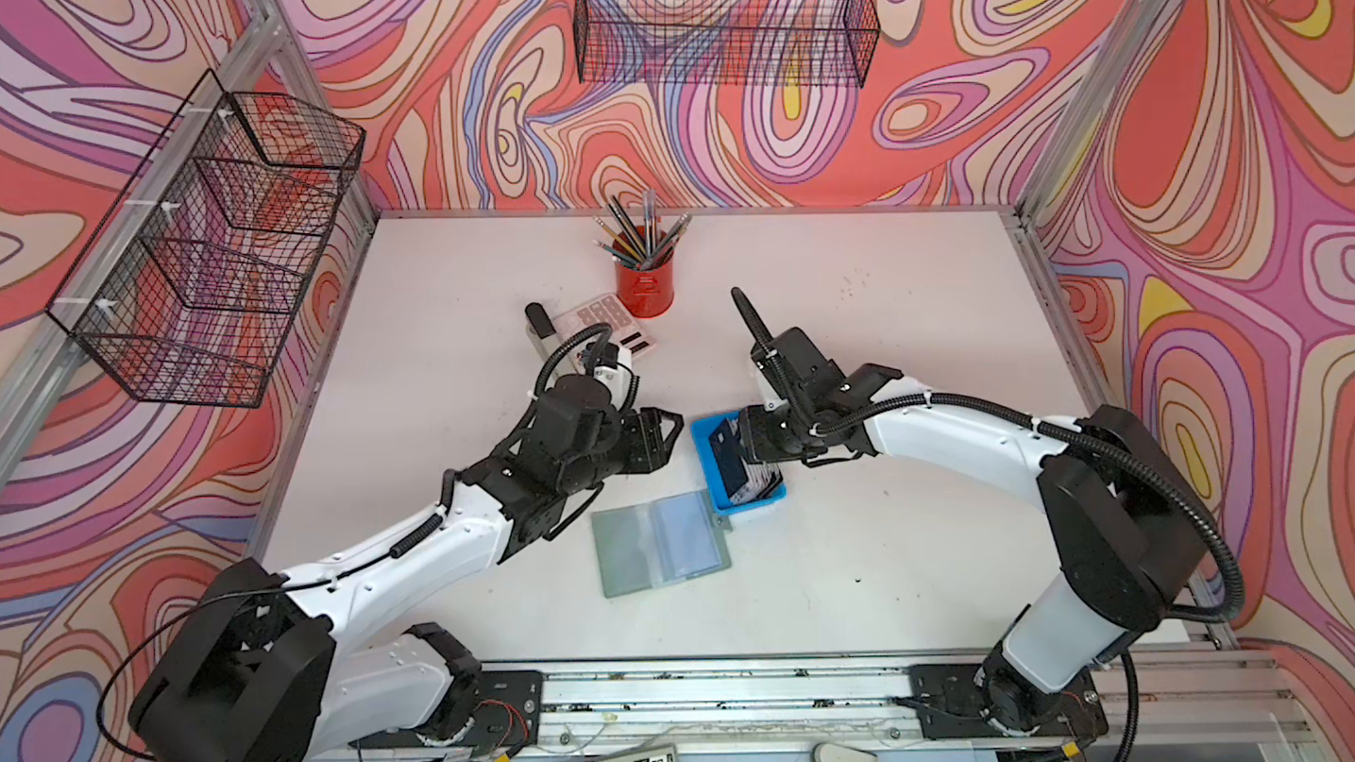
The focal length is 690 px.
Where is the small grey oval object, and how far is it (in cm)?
(834, 758), 69.1 cm
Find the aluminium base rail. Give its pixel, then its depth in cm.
(742, 702), 76.1 cm
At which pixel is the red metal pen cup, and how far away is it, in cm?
(643, 294), 104.4 cm
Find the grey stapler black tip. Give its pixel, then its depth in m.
(533, 312), 1.037 m
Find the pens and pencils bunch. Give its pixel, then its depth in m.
(643, 247), 1.064 m
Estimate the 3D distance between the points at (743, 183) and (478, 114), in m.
0.47
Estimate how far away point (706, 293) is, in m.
1.13
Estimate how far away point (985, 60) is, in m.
1.07
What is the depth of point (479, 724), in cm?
72.8
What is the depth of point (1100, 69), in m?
1.05
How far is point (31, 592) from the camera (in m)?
0.60
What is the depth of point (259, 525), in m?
0.93
